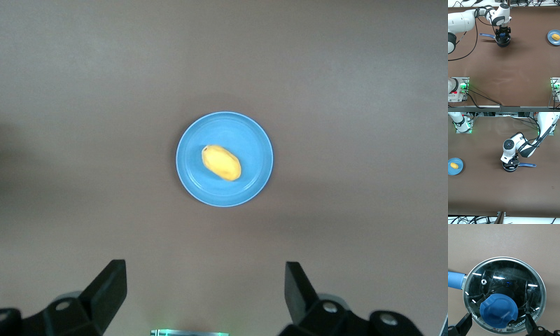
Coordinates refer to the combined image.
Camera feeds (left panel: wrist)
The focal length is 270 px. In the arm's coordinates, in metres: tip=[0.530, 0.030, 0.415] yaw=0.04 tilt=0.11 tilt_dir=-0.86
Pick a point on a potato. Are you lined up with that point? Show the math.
Potato: pixel (222, 162)
Where the gripper would land: (205, 162)
Offset right in the picture ≈ 0.032 m
Offset up in the picture ≈ 0.001 m
Picture right, in the arm's axes = (cos(yaw), sin(yaw)) = (cos(0.04), sin(0.04)) = (0.999, 0.040)
Picture up, in the arm's axes = (-sin(yaw), cos(yaw)) = (-0.040, 0.999)
Move = offset right · picture right + offset up · picture up = 0.032 · (0.999, 0.040) + 0.001 · (-0.040, 0.999) = (0.032, 0.002) m
New position = tip + move = (0.530, 0.030) + (0.032, 0.002) = (0.562, 0.032) m
Distance to move = √(0.032² + 0.002²) = 0.032 m
Lined up (within 0.02 m)? 0.032 ≥ 0.02, so no
